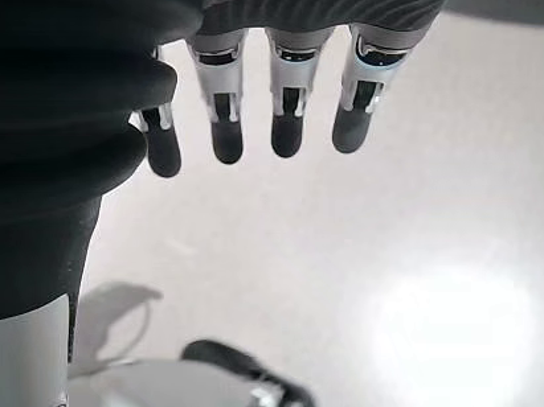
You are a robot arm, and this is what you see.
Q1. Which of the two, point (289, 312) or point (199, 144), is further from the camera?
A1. point (199, 144)

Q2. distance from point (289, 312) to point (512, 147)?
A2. 16.8 inches

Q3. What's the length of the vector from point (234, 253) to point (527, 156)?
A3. 18.5 inches

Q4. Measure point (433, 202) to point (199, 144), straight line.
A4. 15.2 inches

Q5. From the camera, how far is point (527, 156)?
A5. 25.1 inches

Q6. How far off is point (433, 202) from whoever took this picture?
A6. 24.6 inches

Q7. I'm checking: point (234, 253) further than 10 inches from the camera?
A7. yes

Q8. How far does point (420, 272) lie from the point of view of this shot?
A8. 23.5 inches

